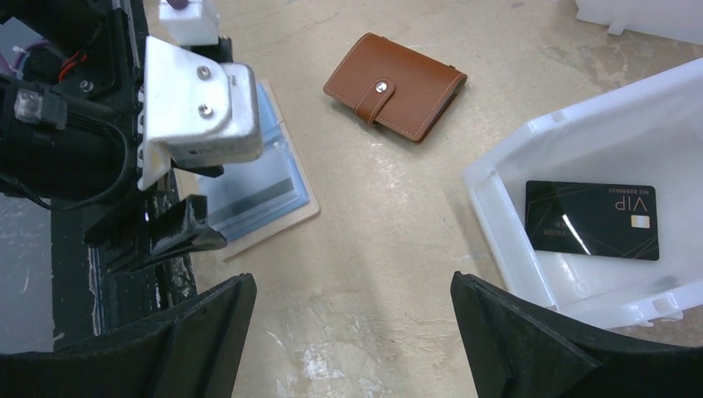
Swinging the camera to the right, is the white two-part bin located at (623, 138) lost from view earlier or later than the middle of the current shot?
later

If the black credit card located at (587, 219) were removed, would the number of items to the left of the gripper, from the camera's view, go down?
no

